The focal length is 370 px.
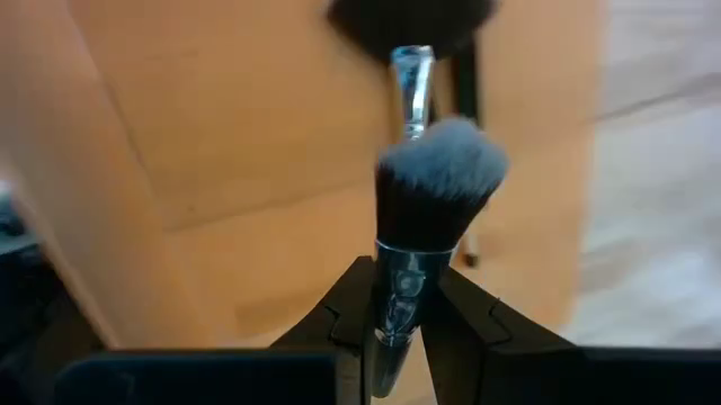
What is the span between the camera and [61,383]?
0.035 meters

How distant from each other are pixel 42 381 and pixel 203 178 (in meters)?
0.096

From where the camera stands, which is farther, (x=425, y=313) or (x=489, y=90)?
(x=489, y=90)

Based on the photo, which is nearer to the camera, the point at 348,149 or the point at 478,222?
the point at 348,149

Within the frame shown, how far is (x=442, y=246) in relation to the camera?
0.068 meters

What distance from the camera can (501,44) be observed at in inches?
7.65

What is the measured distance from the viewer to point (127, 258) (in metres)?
0.181

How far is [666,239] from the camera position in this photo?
0.298 meters

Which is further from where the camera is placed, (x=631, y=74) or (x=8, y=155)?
(x=631, y=74)

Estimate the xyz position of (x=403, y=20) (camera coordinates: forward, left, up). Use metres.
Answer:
(0.174, -0.019, 0.089)

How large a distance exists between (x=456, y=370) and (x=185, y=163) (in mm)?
154

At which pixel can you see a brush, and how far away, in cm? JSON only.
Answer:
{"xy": [435, 192], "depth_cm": 6.1}

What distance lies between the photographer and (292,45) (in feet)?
0.545

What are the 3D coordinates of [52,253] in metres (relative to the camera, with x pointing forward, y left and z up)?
(0.147, 0.127, -0.019)

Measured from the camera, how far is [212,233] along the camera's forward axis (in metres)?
0.188

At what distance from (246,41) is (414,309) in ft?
0.461

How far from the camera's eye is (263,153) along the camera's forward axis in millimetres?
181

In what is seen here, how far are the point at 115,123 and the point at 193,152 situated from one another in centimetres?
3.3
